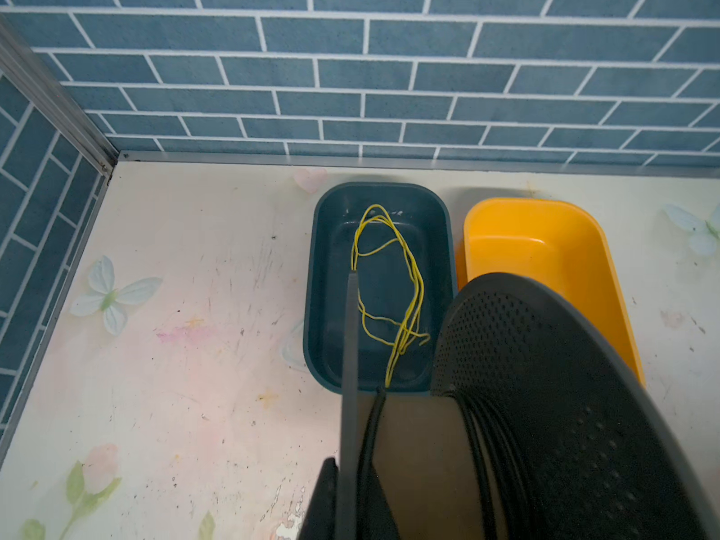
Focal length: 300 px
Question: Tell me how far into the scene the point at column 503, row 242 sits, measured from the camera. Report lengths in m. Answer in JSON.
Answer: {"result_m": 0.44}

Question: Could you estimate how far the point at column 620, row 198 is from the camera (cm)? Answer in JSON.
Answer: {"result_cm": 48}

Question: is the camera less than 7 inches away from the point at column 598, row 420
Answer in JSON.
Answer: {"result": true}

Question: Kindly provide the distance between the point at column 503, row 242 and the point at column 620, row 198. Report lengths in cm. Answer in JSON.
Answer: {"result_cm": 20}

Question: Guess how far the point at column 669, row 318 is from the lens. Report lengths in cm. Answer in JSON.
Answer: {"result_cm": 41}

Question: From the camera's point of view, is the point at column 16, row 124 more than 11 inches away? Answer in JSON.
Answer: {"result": true}

